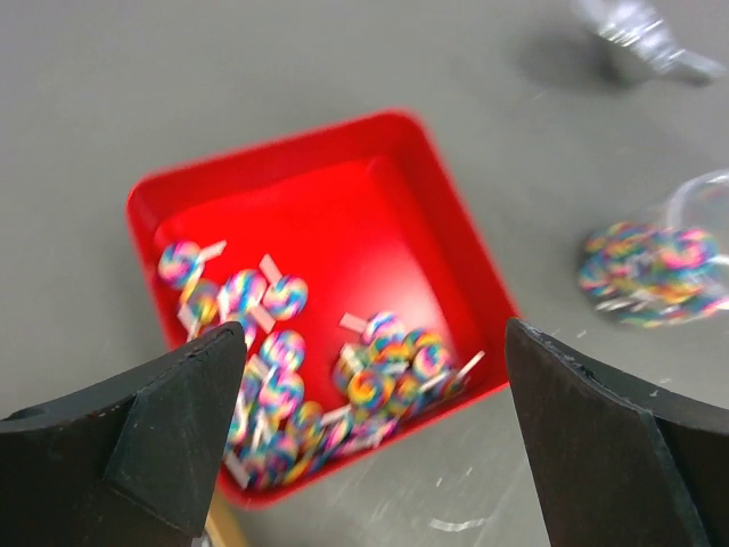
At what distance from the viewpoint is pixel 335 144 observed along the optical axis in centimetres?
29.2

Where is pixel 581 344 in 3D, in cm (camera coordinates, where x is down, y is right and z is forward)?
(5.2, 15.5, 32.5)

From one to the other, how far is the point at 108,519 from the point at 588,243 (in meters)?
0.350

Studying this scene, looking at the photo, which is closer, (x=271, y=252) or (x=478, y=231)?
(x=271, y=252)

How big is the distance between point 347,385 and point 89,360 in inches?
6.24

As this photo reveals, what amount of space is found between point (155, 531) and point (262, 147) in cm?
21.3

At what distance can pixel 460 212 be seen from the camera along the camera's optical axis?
0.276m

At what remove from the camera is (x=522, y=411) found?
0.130 m

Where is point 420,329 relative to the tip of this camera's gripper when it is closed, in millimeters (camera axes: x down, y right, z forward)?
(18, 33, 151)

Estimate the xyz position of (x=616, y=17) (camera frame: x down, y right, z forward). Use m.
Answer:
(-0.207, 0.199, 0.355)

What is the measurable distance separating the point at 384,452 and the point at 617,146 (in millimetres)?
317

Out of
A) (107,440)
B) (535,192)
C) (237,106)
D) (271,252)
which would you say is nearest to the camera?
(107,440)

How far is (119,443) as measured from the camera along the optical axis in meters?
0.077

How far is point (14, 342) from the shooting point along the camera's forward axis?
26.5cm

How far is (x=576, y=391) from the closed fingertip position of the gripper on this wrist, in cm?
7.0

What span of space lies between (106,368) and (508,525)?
0.889 ft

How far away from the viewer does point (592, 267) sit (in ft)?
1.066

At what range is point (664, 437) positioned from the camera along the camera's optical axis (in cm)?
6.6

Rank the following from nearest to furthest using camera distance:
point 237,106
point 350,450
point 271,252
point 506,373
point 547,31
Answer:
point 350,450 < point 506,373 < point 271,252 < point 237,106 < point 547,31

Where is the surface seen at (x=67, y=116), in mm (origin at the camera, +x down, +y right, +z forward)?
(-110, -211, 307)

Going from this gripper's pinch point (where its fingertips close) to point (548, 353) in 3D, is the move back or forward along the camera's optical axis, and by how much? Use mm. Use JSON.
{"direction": "back", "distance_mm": 38}

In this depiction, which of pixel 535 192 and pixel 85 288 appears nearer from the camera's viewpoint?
pixel 85 288

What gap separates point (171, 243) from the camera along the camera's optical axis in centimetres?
28.8

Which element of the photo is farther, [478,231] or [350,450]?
[478,231]

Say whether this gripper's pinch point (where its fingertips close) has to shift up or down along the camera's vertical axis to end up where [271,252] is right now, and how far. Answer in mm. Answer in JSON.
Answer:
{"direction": "up", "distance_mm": 34}

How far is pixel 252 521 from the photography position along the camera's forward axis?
0.260 metres

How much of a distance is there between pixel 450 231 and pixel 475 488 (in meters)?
0.168
